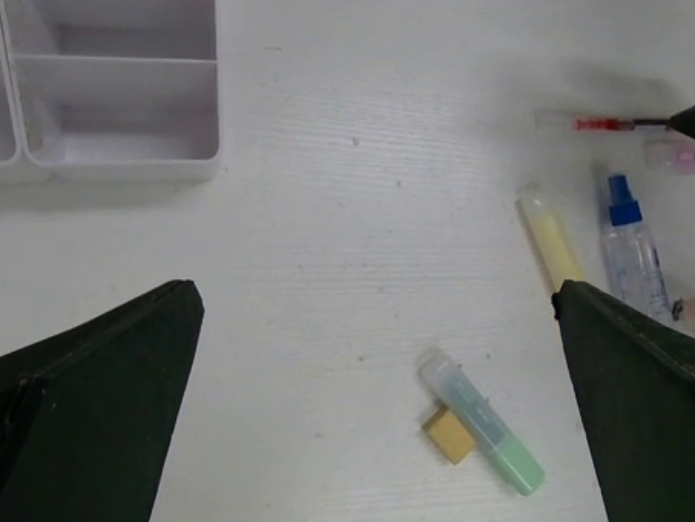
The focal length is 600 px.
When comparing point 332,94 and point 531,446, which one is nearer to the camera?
point 332,94

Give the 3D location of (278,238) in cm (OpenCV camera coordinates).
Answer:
(-4.4, -1.5, 39.8)

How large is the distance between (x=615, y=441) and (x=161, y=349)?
9.3cm

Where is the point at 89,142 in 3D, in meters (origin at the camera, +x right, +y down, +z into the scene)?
(-0.155, -0.072, 0.373)

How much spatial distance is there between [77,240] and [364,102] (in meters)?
0.202

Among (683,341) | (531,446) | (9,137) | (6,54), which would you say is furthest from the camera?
(531,446)

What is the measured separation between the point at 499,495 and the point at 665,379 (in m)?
0.375

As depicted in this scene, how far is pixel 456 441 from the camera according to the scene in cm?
41.1

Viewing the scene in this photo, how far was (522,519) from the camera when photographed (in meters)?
0.431

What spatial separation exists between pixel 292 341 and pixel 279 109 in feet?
0.501

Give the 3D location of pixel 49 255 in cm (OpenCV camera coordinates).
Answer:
(-17.5, -0.4, 37.0)

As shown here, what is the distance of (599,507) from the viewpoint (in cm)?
44.5

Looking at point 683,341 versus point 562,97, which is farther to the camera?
point 562,97

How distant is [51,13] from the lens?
346mm

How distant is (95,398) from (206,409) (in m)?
0.294

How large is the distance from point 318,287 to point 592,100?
0.850 feet

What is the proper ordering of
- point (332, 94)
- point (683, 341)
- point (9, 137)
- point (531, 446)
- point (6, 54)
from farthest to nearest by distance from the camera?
point (531, 446) > point (332, 94) > point (9, 137) > point (6, 54) > point (683, 341)

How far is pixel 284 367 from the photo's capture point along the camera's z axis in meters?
0.398

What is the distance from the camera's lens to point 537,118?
1.440 ft

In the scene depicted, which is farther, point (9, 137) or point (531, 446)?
point (531, 446)

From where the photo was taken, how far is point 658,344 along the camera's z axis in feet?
0.311

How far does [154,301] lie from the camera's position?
0.427ft

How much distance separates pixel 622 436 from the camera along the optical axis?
0.106 metres
